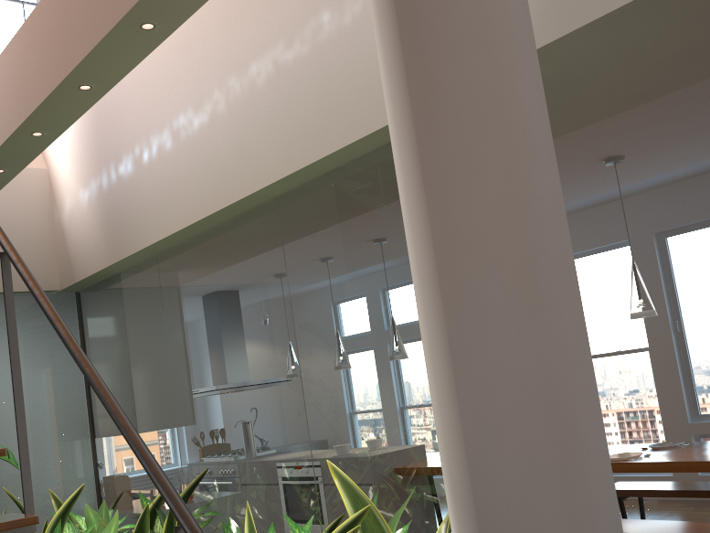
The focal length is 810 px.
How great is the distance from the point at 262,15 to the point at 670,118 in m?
2.24

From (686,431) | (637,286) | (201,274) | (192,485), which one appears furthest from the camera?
(686,431)

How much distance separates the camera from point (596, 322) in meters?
7.80

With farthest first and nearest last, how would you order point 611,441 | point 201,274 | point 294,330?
point 611,441 > point 201,274 > point 294,330

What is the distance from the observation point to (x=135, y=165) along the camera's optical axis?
4392mm

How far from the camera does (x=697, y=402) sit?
7.00 meters

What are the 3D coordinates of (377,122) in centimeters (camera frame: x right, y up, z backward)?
(8, 51, -291)

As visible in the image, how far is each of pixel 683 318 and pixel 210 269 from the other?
15.4 ft

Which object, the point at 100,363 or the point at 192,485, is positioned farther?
the point at 100,363

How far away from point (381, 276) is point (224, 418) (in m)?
1.38

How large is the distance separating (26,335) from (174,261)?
1.44m

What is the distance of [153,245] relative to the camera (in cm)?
430

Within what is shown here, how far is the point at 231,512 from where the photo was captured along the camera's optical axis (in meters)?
3.99

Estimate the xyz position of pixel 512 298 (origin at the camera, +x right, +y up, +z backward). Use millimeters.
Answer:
(291, -59, -1503)

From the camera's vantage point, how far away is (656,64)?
105 inches

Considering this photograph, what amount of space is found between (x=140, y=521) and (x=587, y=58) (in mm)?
2411

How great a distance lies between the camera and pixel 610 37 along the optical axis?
238cm

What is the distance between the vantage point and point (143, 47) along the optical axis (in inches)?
117

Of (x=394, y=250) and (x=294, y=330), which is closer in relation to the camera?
(x=394, y=250)

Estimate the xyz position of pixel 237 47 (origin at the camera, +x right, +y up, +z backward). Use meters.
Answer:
(-0.52, 0.96, -3.60)

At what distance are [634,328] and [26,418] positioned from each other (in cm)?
526

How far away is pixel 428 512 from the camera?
295 cm

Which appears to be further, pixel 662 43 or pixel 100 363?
pixel 100 363
